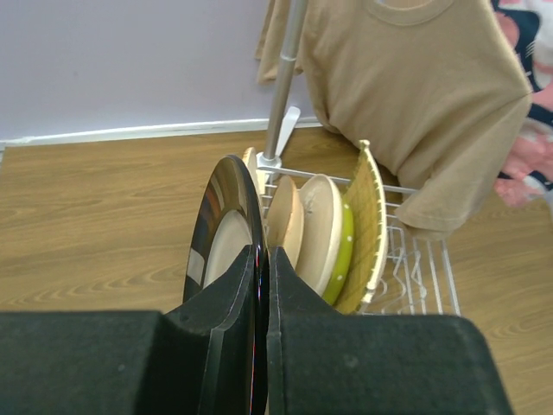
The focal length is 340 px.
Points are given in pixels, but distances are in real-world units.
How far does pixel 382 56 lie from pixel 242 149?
0.34 m

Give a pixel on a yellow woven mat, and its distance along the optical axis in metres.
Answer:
[371, 220], 0.405 metres

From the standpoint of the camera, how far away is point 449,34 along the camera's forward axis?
364mm

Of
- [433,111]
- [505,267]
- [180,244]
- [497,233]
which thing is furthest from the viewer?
[497,233]

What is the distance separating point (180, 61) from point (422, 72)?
0.43 metres

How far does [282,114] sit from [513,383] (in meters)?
0.56

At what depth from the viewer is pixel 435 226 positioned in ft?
1.48

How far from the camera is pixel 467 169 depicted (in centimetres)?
39.1

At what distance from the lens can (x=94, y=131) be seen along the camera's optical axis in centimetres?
69.2

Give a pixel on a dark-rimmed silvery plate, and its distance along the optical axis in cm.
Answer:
[223, 226], 20.1 cm

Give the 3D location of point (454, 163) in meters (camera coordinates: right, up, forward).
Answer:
(0.211, 0.058, 0.405)

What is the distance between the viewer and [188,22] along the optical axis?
1.863 feet

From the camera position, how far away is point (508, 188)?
401 mm

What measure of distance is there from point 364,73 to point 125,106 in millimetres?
463

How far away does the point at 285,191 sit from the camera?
45.7 centimetres

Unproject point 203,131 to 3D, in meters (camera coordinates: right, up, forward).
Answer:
(-0.163, 0.173, 0.733)

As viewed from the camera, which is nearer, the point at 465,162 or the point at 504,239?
the point at 465,162

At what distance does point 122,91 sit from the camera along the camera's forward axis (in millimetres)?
642

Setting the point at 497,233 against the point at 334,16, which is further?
the point at 497,233
